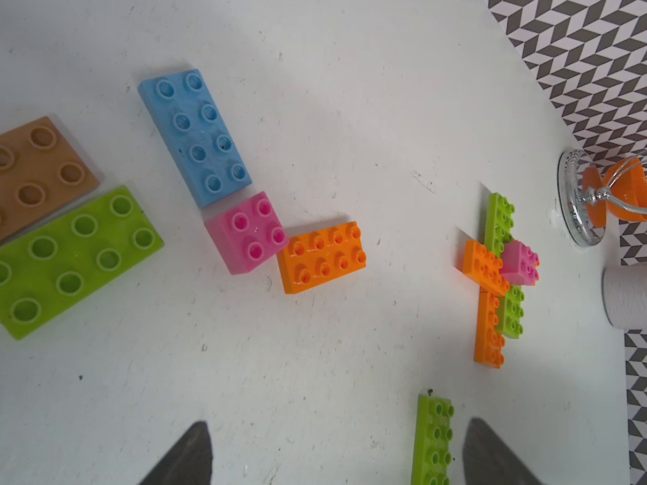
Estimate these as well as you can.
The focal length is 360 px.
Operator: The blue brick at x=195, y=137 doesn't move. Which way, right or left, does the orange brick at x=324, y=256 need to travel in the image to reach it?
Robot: Left.
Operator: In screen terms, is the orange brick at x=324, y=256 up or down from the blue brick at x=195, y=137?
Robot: Down.
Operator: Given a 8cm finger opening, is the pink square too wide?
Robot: Nope.
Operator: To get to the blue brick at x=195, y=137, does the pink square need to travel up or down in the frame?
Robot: Up.
